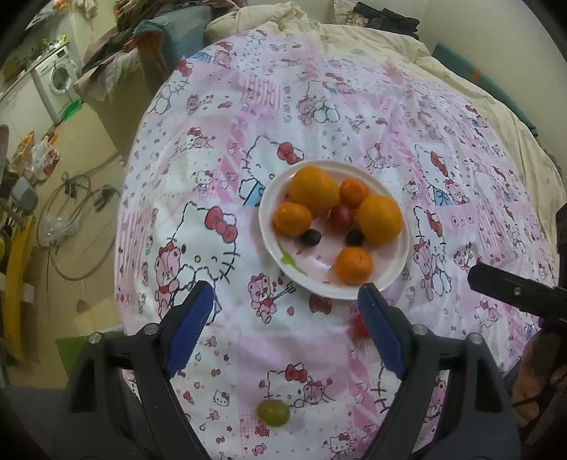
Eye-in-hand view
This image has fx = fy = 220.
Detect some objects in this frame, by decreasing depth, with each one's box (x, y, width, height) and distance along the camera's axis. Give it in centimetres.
orange fruit: [339, 178, 32, 30], 27.4 cm
red tomato: [329, 204, 26, 28], 26.5 cm
dark blueberry: [346, 229, 18, 18], 26.4 cm
dark blueberry: [299, 229, 22, 18], 25.5 cm
orange fruit: [288, 166, 51, 49], 24.9 cm
white plate: [258, 160, 152, 140], 24.8 cm
orange fruit: [273, 202, 40, 34], 23.8 cm
orange fruit: [356, 195, 47, 50], 23.8 cm
orange fruit: [335, 247, 38, 39], 22.3 cm

